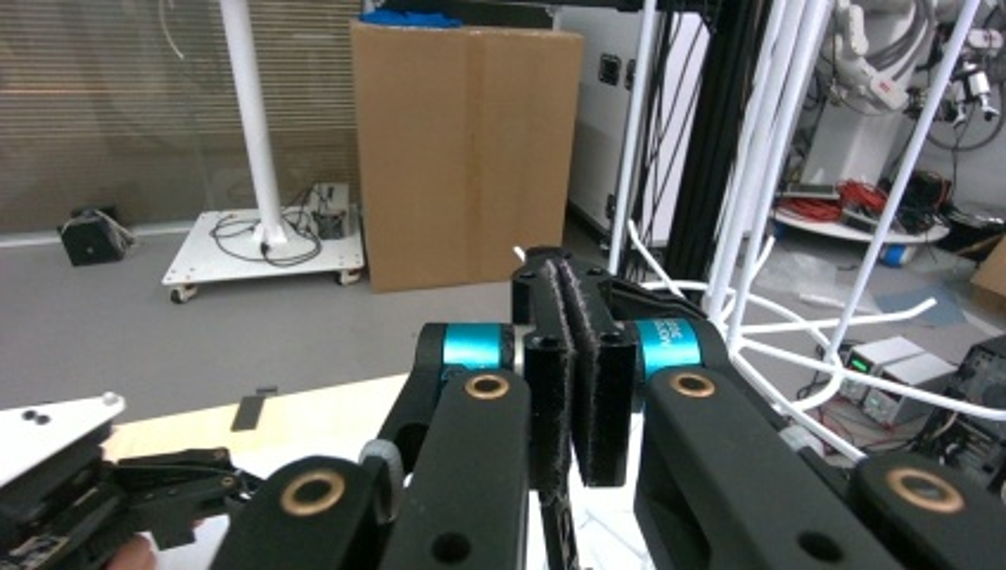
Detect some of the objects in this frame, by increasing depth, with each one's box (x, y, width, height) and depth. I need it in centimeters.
1. black tape piece: [230, 394, 36, 38], 48.6 cm
2. gray power supply: [861, 354, 95, 74], 140.3 cm
3. large cardboard box: [351, 24, 230, 268], 175.2 cm
4. white wheeled base: [161, 209, 204, 95], 189.5 cm
5. black box: [59, 209, 67, 57], 197.6 cm
6. large cardboard box: [970, 240, 36, 74], 199.1 cm
7. white wheeled base: [771, 211, 178, 34], 238.4 cm
8. red cable bundle: [838, 180, 49, 34], 244.6 cm
9. red cable bundle: [781, 197, 61, 26], 255.7 cm

